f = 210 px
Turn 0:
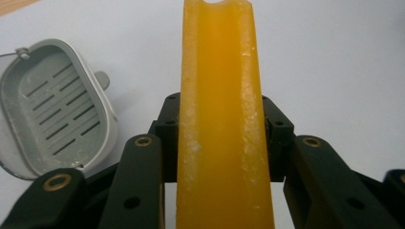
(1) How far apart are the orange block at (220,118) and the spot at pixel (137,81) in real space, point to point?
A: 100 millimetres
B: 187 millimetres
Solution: B
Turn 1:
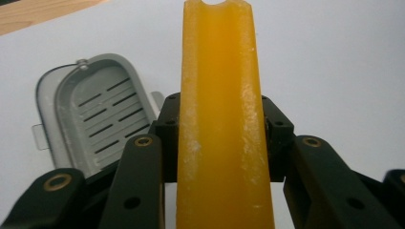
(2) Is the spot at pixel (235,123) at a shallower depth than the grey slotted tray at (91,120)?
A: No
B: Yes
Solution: B
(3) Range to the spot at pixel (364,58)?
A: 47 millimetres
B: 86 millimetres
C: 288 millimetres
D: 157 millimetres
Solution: C
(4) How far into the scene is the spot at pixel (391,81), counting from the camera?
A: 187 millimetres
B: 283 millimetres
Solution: B
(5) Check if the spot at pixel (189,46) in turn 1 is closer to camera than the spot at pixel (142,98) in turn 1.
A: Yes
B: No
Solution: A
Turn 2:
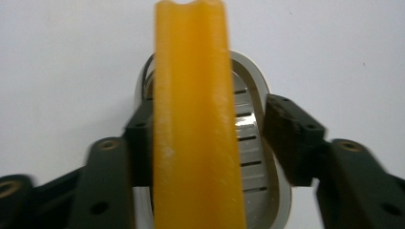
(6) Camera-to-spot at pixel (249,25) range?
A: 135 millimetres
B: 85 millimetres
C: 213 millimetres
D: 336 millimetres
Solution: C
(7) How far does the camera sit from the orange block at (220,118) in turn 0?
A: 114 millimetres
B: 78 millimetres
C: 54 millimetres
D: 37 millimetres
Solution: B
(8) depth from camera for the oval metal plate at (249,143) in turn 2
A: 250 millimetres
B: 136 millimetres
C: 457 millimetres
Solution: B
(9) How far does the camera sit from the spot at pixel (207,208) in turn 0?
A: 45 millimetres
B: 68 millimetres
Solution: B
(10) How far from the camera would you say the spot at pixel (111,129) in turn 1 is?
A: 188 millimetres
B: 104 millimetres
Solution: A
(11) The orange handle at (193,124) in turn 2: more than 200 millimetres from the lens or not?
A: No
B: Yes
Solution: A
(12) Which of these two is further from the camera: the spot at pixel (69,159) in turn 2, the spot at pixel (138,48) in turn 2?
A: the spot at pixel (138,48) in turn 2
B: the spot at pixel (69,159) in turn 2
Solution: A
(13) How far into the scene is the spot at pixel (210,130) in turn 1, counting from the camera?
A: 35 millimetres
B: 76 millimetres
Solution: B
